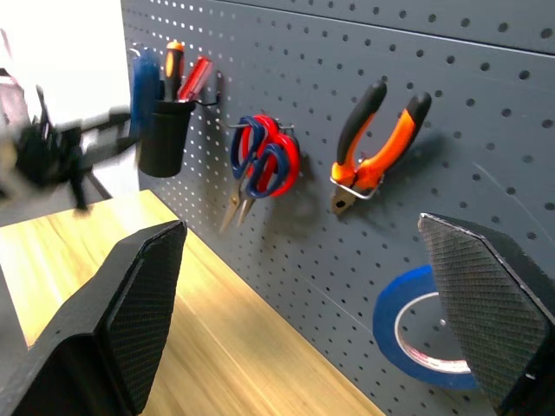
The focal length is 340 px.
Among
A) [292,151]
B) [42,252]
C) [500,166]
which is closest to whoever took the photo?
[500,166]

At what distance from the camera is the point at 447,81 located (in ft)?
0.828

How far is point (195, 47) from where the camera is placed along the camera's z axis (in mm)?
484

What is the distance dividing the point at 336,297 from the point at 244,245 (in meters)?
0.183

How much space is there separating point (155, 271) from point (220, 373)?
15.66 inches

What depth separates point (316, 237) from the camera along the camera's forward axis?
41.7 cm

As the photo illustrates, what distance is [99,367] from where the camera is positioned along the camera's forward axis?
60 mm

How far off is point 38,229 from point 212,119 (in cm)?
40.4

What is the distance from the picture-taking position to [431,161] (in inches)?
10.97

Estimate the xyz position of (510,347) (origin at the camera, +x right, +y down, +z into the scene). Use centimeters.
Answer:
(4.8, 2.8, 6.6)

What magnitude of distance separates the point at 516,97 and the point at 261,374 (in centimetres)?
39.1

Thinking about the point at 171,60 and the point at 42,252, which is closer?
the point at 171,60

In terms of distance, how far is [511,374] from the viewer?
0.218ft

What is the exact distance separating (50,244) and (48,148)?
1.183 feet

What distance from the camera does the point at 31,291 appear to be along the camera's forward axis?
50.2 centimetres

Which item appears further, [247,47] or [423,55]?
[247,47]

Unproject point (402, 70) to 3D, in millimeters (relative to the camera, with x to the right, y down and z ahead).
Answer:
(107, -110, 274)

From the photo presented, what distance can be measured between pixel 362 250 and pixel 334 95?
164mm

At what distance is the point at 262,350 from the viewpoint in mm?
453

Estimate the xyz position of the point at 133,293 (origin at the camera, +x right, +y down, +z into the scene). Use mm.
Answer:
(-27, 18, 68)

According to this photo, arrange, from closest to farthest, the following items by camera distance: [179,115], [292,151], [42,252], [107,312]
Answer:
[107,312], [292,151], [179,115], [42,252]

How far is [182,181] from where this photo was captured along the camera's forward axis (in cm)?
65.8

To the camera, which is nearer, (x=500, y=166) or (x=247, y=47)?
(x=500, y=166)
